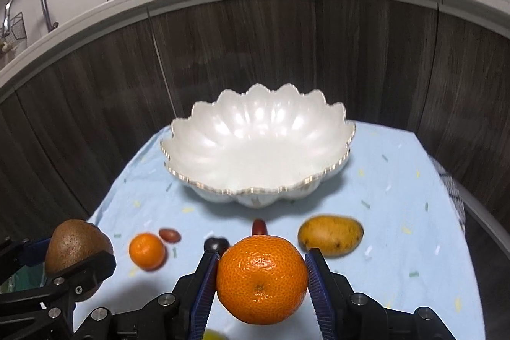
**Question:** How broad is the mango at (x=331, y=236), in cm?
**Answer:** Approximately 4.6 centimeters.

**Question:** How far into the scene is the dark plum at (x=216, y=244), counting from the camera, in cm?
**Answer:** Roughly 25.3 centimeters from the viewpoint.

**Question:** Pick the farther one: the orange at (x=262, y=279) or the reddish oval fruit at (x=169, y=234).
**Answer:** The reddish oval fruit is the more distant one.

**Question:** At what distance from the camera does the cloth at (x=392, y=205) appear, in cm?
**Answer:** 28.5 centimeters.

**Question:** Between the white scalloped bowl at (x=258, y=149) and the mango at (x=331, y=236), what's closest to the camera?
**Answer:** That would be the mango.

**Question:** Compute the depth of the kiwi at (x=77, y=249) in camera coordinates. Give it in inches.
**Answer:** Somewhere near 4.4 inches.

